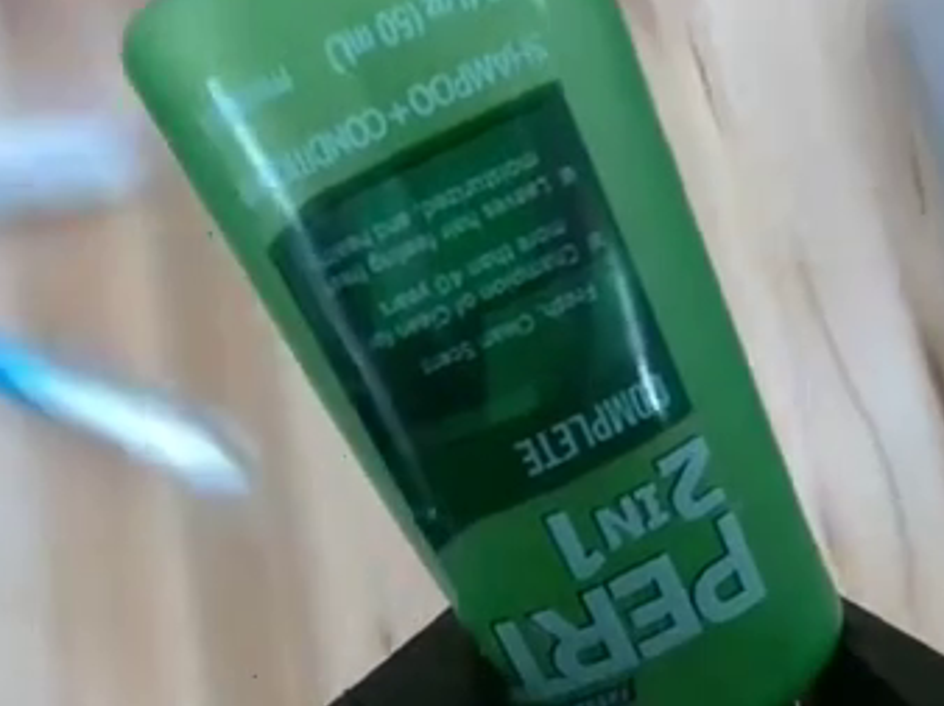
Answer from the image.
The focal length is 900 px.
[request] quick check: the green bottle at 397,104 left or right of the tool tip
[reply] left
